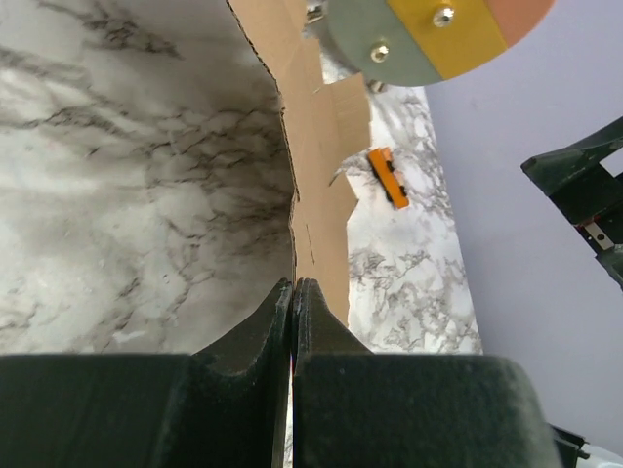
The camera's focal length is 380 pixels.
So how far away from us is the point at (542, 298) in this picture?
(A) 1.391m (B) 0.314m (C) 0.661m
C
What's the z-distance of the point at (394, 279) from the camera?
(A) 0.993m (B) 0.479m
B
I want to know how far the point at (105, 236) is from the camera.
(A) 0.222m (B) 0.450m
A
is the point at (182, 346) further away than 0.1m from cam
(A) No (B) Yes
B
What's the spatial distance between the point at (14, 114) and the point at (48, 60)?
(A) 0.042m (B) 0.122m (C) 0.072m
A
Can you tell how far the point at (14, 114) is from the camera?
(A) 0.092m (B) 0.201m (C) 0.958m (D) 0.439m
B
